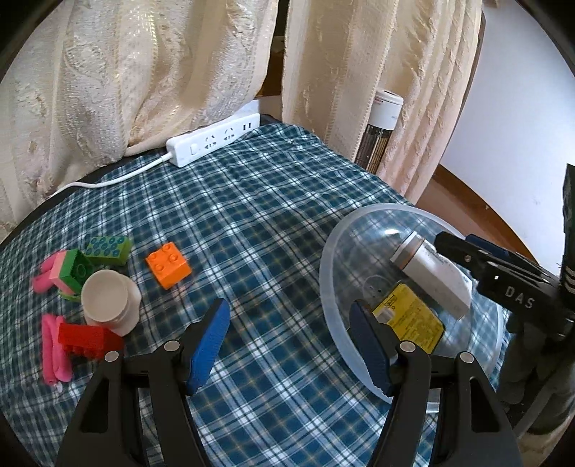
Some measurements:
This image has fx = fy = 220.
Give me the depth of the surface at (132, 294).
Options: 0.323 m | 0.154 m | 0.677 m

0.154 m

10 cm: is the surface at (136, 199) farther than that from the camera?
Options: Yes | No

Yes

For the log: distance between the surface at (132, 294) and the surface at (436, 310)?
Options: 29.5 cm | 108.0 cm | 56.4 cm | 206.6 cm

29.5 cm

